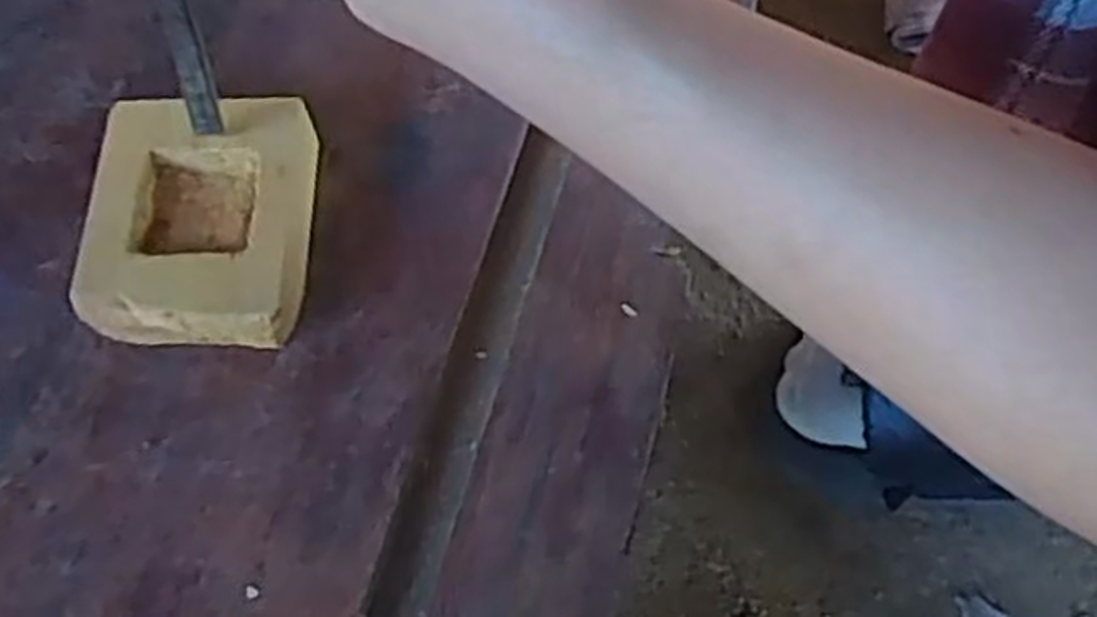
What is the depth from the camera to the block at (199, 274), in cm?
37.6
